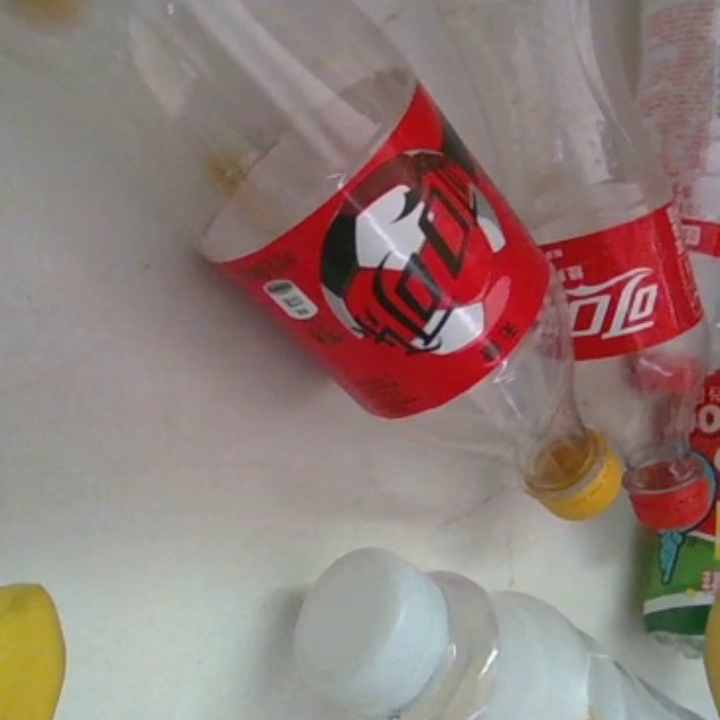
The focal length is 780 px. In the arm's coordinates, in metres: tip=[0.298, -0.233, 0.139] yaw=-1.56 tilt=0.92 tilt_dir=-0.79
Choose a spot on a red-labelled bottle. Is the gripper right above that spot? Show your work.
Red-labelled bottle: pixel (379, 267)
Spot straight below the gripper: (30, 536)
Offset right in the image ≈ 0.053 m
Offset up in the image ≈ 0.061 m
Image right, in the arm's axes = (cos(yaw), sin(yaw)) = (cos(-1.56), sin(-1.56)) = (0.011, -1.000)
Image up, in the arm's axes = (-sin(yaw), cos(yaw)) = (1.000, 0.011)
Move = offset right × image right + offset up × image up = 0.053 × (0.011, -1.000) + 0.061 × (1.000, 0.011) = (0.062, -0.052) m
Goal = tip + move = (0.298, -0.233) + (0.062, -0.052) = (0.360, -0.285) m
Distance to move = √(0.062² + (-0.052)²) = 0.081 m
Lined up (within 0.02 m)? 0.081 ≥ 0.02, so no
